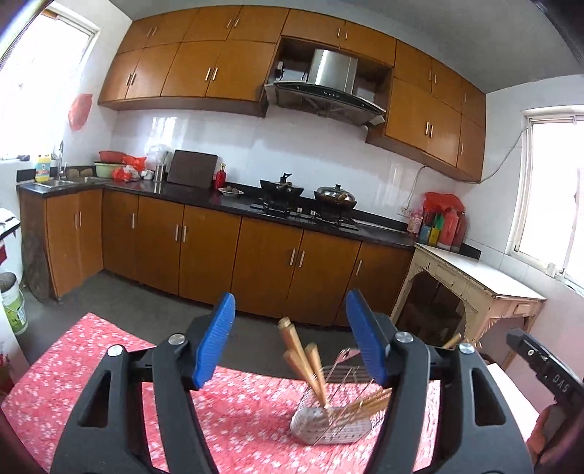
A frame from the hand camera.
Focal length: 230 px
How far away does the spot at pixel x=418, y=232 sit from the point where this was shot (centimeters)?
Estimated at 181.3 centimeters.
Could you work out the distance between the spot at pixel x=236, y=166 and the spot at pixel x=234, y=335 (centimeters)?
About 128.9 centimeters apart.
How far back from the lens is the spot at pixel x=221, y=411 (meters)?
About 0.269 meters from the camera.
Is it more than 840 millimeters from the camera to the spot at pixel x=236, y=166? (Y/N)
Y
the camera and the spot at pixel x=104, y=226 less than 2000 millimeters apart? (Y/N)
Y
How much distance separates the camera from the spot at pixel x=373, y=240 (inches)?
It's roughly 53.6 inches from the lens.
